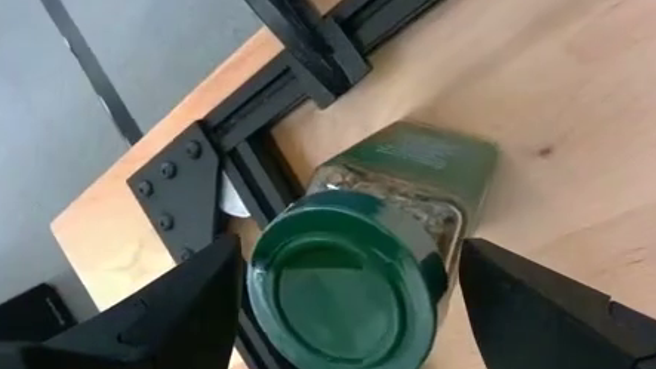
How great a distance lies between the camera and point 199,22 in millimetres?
1230

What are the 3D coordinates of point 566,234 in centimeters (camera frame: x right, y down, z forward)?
(8.8, 1.9, 18.3)

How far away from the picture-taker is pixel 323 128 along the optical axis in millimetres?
211

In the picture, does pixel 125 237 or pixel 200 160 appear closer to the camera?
pixel 200 160

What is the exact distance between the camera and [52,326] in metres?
1.756

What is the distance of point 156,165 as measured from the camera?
0.230 m

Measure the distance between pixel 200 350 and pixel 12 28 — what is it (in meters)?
1.882

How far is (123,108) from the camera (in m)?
1.424

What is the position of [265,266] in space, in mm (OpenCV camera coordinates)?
(-13, 17, 100)

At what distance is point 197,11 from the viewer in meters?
1.222

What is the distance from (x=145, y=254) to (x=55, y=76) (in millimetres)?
1513

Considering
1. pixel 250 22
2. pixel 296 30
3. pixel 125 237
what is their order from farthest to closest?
pixel 250 22 > pixel 125 237 > pixel 296 30

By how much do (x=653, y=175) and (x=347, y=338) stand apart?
13.1 centimetres

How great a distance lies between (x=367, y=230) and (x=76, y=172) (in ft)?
5.714

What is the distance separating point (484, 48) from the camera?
17.6 centimetres

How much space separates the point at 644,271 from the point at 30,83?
1.840m

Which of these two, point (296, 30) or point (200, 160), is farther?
point (200, 160)

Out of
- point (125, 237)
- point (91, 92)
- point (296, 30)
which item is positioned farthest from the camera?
point (91, 92)

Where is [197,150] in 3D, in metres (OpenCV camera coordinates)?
(-0.060, -0.016, 0.215)

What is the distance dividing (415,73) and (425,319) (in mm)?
119

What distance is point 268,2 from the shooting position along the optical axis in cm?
16.6

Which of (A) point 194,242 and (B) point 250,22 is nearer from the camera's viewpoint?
(A) point 194,242

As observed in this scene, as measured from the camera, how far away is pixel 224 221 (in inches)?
9.20
